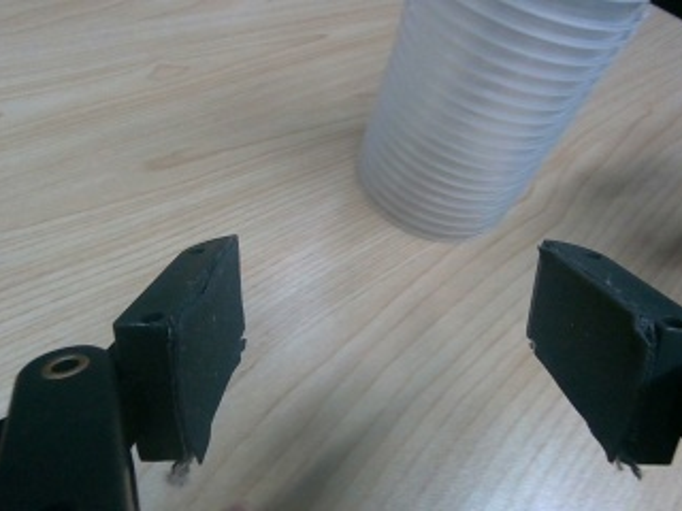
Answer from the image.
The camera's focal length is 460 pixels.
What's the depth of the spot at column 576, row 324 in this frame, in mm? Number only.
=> 86
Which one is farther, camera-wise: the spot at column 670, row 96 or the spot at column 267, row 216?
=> spot at column 670, row 96
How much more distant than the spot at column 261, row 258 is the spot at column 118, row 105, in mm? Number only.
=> 36
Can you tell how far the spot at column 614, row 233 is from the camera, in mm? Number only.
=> 218
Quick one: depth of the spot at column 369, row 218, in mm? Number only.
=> 190
